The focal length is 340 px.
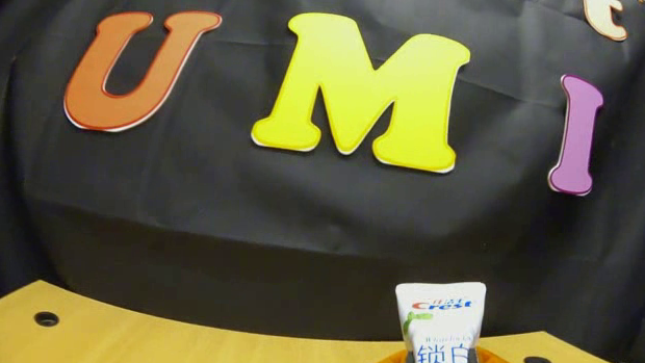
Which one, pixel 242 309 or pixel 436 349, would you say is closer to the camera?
pixel 436 349

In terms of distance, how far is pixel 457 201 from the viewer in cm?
52.3

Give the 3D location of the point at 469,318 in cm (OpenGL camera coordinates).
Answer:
(6.0, -6.7, -12.1)

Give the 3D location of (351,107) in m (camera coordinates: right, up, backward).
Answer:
(0.040, 0.134, -0.527)

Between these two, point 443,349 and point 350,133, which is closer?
point 443,349

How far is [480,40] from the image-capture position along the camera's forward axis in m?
0.576

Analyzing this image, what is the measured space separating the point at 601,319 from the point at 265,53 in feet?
3.198

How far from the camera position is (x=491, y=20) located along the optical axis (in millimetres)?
591

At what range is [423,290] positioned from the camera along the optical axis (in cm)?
14.9

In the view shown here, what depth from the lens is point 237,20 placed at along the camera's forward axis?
535 mm

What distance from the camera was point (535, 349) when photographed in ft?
1.487

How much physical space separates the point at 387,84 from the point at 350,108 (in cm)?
8.2

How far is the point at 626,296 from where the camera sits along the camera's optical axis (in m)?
0.529

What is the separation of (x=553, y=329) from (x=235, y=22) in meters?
0.950

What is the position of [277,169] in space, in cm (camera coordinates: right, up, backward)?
(-7.0, 2.2, -50.6)

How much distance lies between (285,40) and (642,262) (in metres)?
1.027

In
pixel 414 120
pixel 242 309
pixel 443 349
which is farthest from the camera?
pixel 414 120

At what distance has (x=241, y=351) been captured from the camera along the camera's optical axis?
1.395 ft

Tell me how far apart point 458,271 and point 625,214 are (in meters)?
0.510

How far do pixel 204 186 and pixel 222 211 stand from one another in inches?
2.01

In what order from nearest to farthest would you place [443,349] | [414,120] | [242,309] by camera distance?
[443,349] < [242,309] < [414,120]

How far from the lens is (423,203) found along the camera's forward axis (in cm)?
51.8
